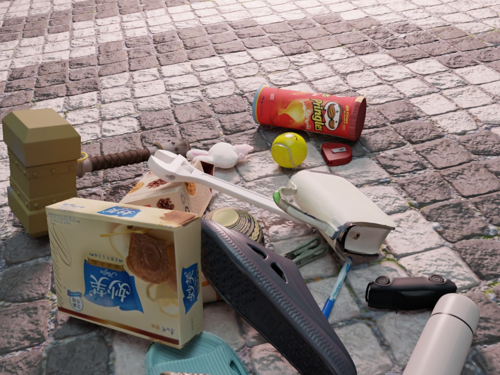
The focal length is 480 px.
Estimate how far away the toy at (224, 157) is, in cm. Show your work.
Opposite edges: (186, 152), (244, 157)
Physical span across the view ≈ 11.1 cm
Span in the image = √((244 - 186)² + (157 - 152)²) = 58 px
Distance = focal length × physical span / span in the image = 480 × 11.1 / 58 = 91.9 cm
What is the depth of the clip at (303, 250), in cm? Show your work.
Opposite edges: (290, 259), (325, 241)
Physical span across the view ≈ 5.8 cm
Span in the image = √((325 - 290)² + (259 - 241)²) = 39 px
Distance = focal length × physical span / span in the image = 480 × 5.8 / 39 = 71.4 cm
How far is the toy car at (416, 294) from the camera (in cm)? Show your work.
Opposite edges: (364, 294), (456, 291)
Physical span across the view ≈ 11.8 cm
Span in the image = √((456 - 364)² + (294 - 291)²) = 92 px
Distance = focal length × physical span / span in the image = 480 × 11.8 / 92 = 61.6 cm
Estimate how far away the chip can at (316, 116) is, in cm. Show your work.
Opposite edges: (253, 99), (364, 119)
Physical span across the view ≈ 22.8 cm
Span in the image = √((364 - 253)² + (119 - 99)²) = 113 px
Distance = focal length × physical span / span in the image = 480 × 22.8 / 113 = 96.8 cm
